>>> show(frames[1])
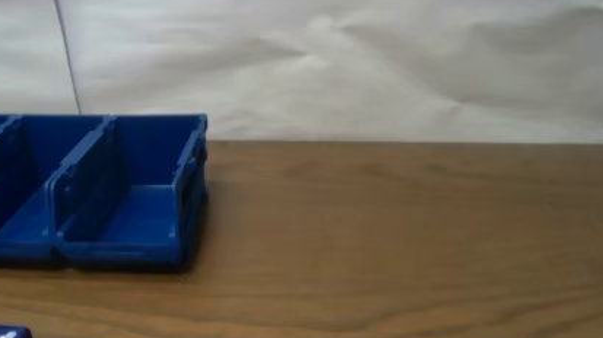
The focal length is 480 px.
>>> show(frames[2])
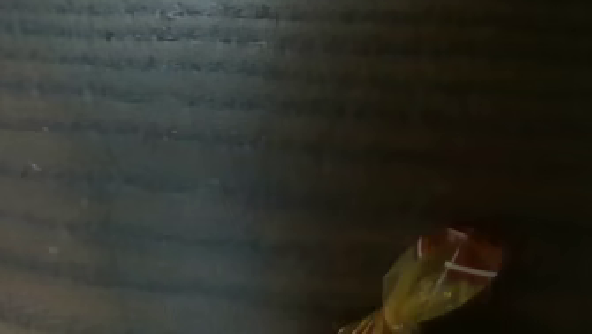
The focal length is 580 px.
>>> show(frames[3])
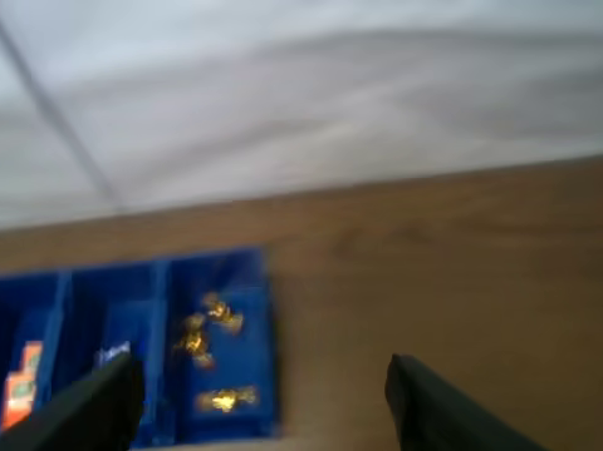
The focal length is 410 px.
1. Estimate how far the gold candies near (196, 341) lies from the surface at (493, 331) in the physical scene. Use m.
It's about 0.298 meters.
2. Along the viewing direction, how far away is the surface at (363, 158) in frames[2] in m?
0.079 meters or so.
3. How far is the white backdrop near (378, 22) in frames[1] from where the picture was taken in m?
It's about 0.548 meters away.
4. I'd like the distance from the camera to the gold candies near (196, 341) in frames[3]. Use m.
Approximately 0.412 meters.
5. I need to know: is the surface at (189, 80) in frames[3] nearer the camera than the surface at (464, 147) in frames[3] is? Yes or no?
Yes.
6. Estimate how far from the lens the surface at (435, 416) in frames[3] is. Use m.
0.068 meters.
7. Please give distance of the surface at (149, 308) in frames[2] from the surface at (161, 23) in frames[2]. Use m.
Best guess: 0.042 meters.
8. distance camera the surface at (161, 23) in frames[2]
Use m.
Close to 0.079 meters.
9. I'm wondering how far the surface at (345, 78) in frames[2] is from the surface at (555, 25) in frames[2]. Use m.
About 0.027 meters apart.
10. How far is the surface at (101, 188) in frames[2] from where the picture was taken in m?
0.087 meters, roughly.
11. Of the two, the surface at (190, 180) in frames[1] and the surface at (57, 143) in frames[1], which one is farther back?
It would be the surface at (57, 143) in frames[1].
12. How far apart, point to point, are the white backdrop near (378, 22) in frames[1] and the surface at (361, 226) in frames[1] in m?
Best guess: 0.239 meters.
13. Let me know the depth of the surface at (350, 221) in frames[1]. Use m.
Estimated at 0.451 meters.
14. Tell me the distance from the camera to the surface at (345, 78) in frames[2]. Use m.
I'd say 0.076 meters.
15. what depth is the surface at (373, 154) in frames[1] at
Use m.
The depth is 0.587 meters.
